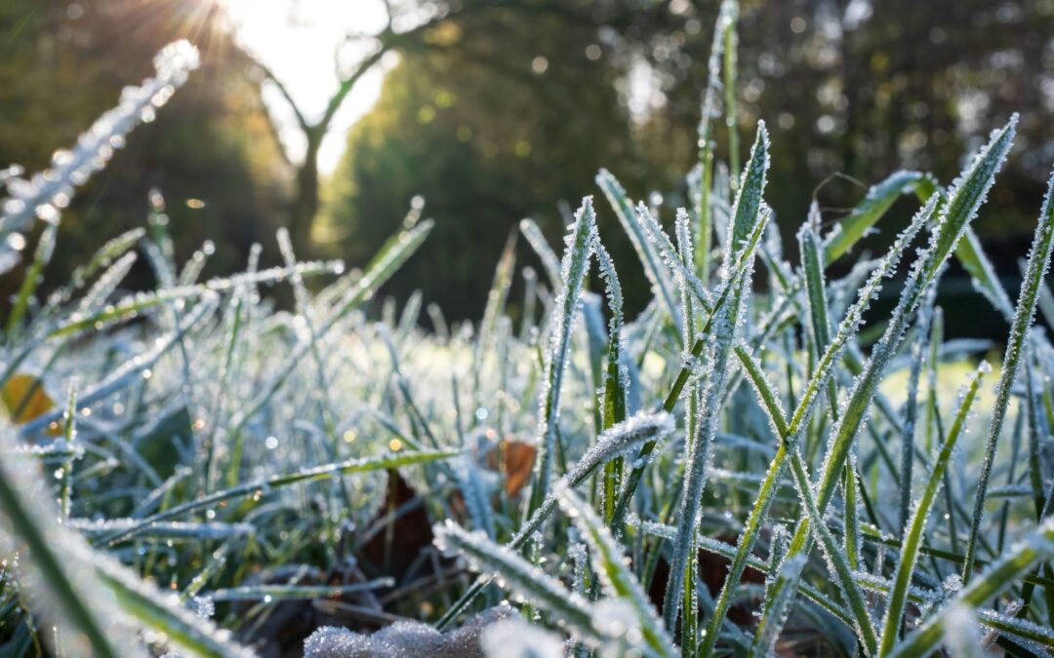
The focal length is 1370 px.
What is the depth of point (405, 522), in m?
0.43
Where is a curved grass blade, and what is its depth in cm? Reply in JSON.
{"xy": [906, 307], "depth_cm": 23.6}
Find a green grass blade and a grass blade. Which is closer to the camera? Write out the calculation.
Green grass blade: at (284, 483), depth ≈ 29.8 cm
Grass blade: at (921, 518), depth ≈ 22.0 cm
Comparison: 22.0 < 29.8
Closer to the camera: grass blade
